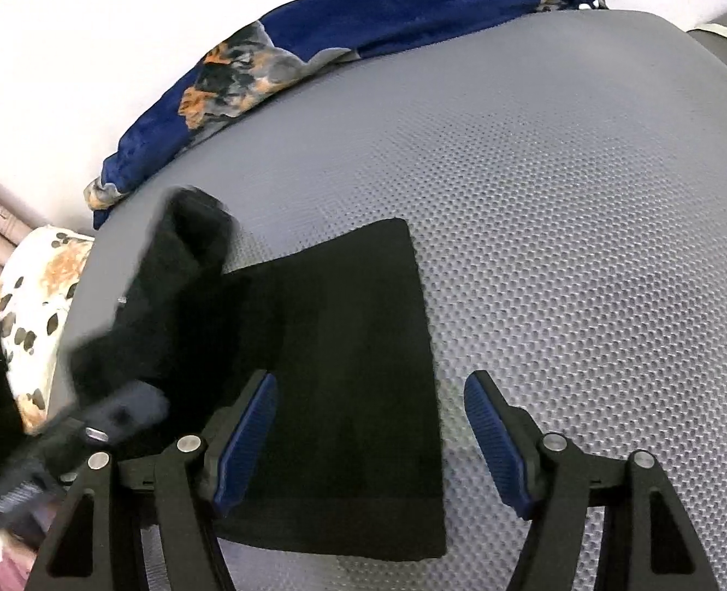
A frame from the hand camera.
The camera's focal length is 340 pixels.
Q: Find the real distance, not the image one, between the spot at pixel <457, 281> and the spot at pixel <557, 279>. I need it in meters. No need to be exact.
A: About 0.06m.
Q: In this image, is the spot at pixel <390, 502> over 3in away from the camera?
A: Yes
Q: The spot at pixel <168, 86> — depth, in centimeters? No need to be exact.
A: Somewhere near 46cm.
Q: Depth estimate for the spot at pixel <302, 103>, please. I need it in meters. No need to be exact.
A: Looks like 0.38m.
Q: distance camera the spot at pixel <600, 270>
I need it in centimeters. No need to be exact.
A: The depth is 16cm.
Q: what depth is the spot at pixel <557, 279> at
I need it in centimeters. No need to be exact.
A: 17cm from the camera.
